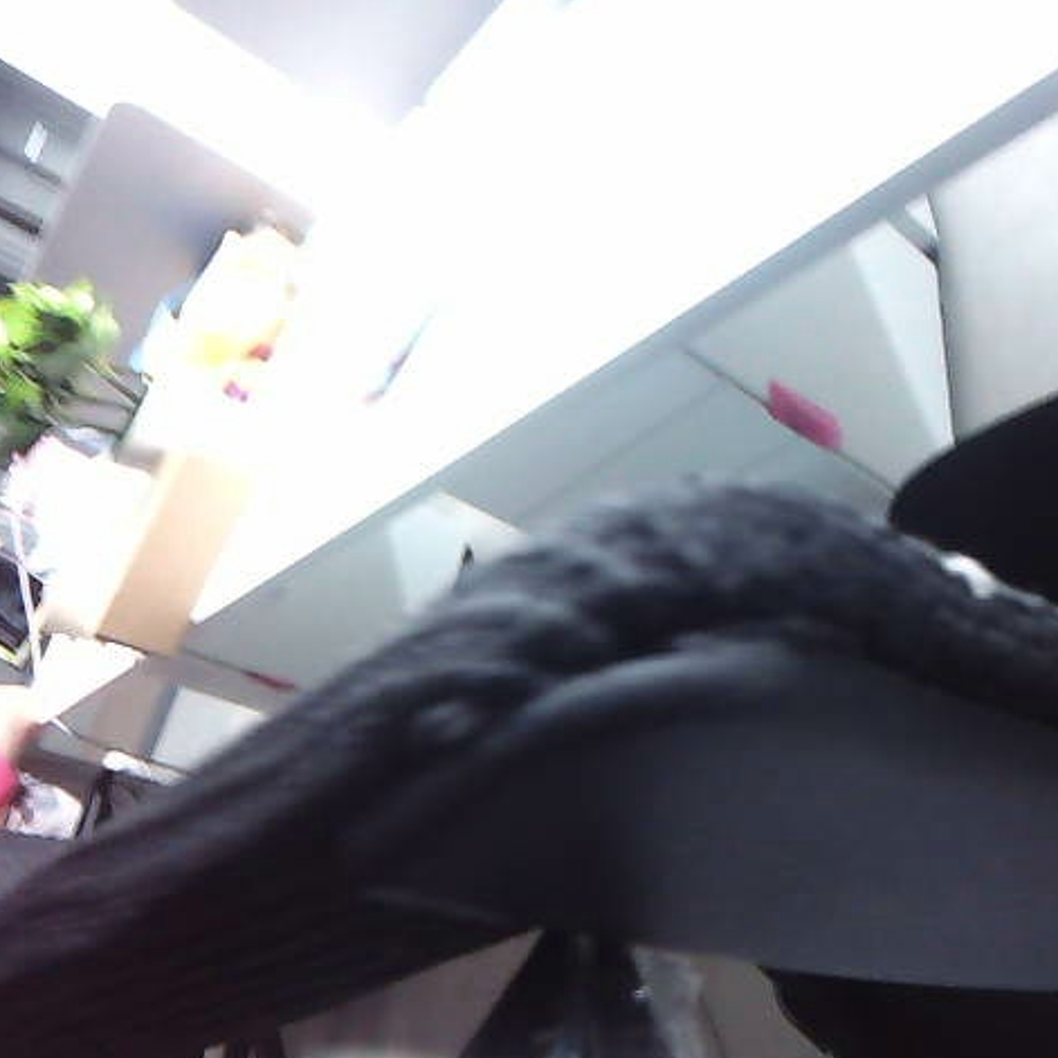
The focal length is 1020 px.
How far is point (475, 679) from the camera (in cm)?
7.0
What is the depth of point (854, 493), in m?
1.301
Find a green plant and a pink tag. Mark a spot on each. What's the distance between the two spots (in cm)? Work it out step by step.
Green plant: pixel (46, 338), depth ≈ 140.8 cm
Pink tag: pixel (803, 416), depth ≈ 124.0 cm
Gap in the image plane ≈ 102.7 cm
Depth gap = 140.8 − 124.0 = 16.8 cm
Distance = √(gap in the image plane² + depth gap²) = √(102.7² + 16.8²) = 104.1 cm
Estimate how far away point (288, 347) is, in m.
1.610
